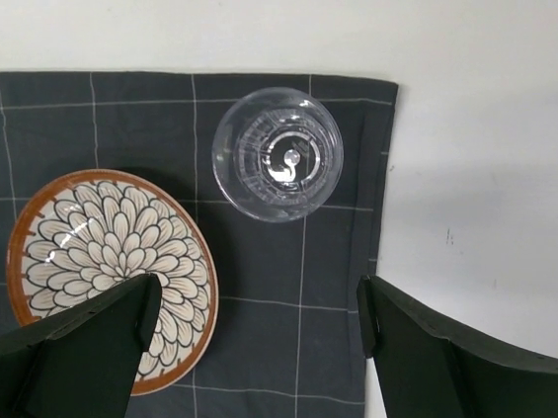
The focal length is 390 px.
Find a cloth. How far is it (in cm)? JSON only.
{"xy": [274, 395], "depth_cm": 36.1}
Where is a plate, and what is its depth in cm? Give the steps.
Pixel: (98, 227)
Opposite edges: (20, 213), (212, 331)
Apparent size = √((212 - 20)² + (331 - 213)²) = 225 px
Actual size ≈ 20.1 cm
Distance = focal length · actual size / apparent size = 390 · 20.1 / 225 = 34.8 cm
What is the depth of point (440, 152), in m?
0.307
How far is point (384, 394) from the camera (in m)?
0.123
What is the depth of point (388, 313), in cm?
11.8
